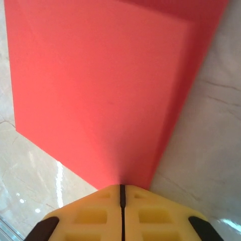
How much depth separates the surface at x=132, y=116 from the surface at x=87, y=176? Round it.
approximately 3 centimeters
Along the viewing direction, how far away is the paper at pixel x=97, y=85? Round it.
approximately 8 centimeters
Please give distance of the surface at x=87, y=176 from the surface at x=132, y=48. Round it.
approximately 7 centimeters
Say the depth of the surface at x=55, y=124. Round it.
approximately 10 centimeters
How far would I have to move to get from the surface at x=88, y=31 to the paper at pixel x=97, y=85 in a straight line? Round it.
approximately 2 centimeters
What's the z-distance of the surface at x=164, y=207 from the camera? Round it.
approximately 7 centimeters
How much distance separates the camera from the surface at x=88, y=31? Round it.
approximately 7 centimeters
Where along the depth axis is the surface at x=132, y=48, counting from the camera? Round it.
approximately 6 centimeters
